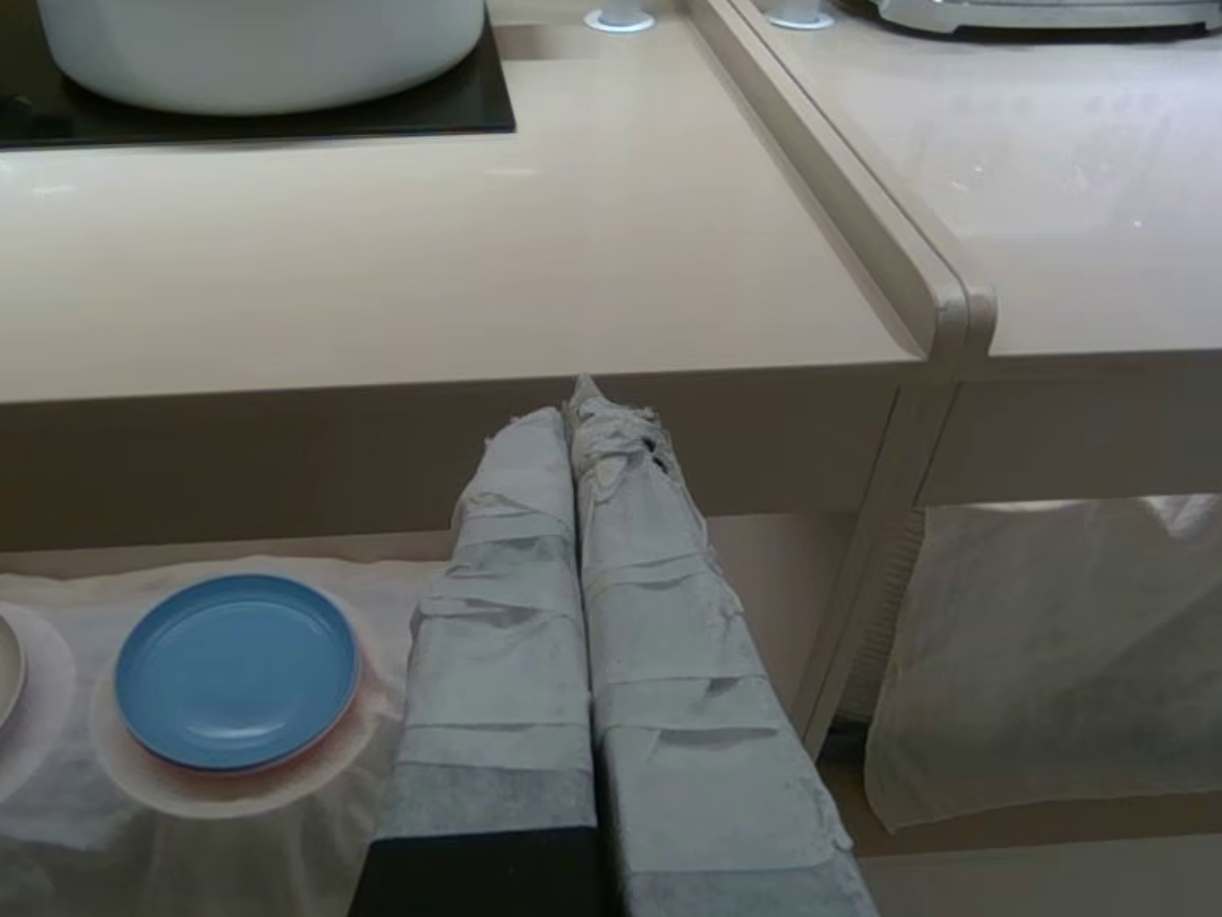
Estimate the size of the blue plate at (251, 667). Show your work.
Physical size ≈ 19.3 cm
Endpoints: (120, 711), (351, 635)
Size in pixels = √((351 - 120)² + (711 - 635)²) = 243 px
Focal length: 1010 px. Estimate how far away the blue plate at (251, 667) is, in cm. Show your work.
Distance = focal length · physical size / size in pixels = 1010 · 19.3 / 243 = 80.2 cm
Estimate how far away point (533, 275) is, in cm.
52.5
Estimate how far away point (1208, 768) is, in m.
0.858
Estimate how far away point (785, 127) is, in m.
0.639
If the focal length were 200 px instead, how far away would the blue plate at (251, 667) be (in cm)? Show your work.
Distance = focal length · physical size / size in pixels = 200 · 19.3 / 243 = 15.9 cm
